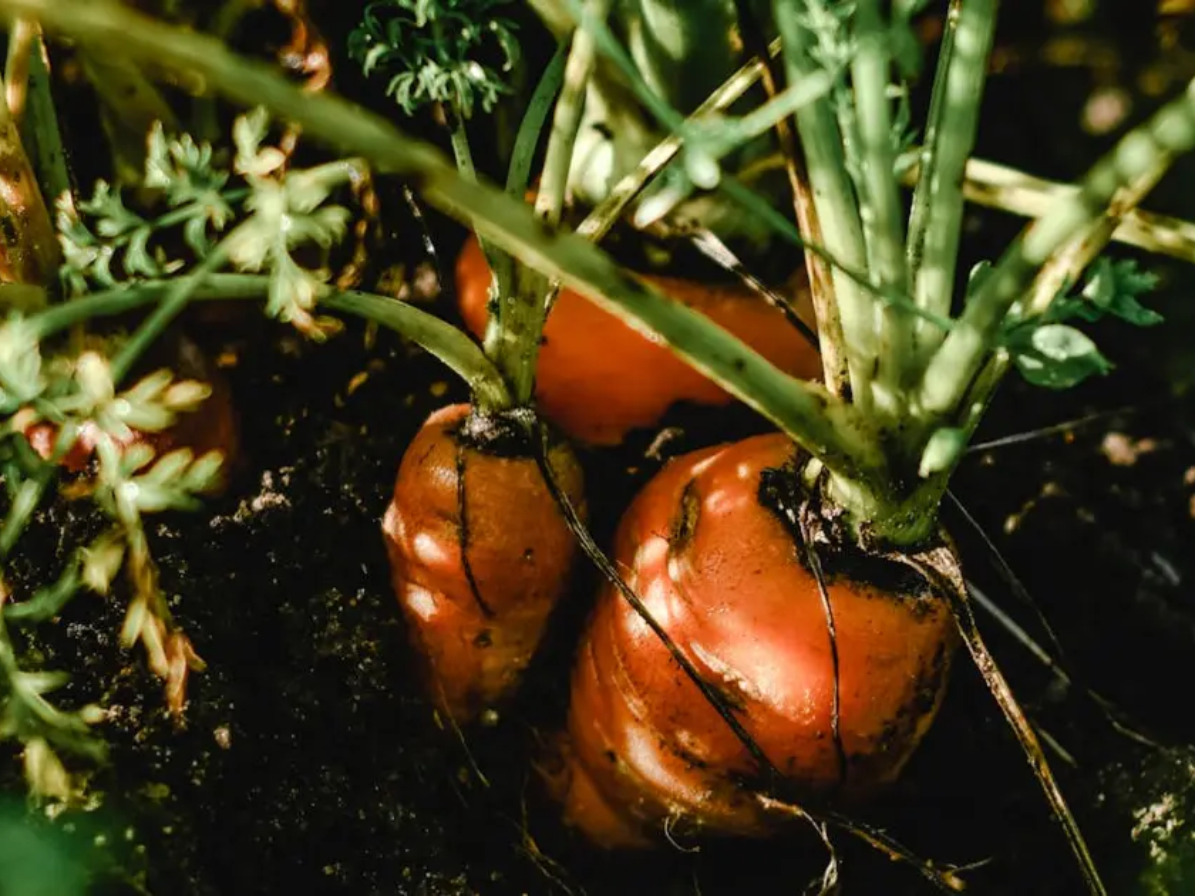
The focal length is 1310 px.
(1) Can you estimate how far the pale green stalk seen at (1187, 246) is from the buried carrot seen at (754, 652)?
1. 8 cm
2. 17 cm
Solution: 1.
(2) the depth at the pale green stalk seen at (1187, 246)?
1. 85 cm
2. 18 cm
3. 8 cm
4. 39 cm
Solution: 2.
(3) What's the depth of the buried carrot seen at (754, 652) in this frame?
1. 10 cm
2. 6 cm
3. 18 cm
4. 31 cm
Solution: 3.
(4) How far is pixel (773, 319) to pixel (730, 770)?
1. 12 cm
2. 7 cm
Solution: 2.
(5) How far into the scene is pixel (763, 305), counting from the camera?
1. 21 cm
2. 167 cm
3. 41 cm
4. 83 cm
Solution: 1.
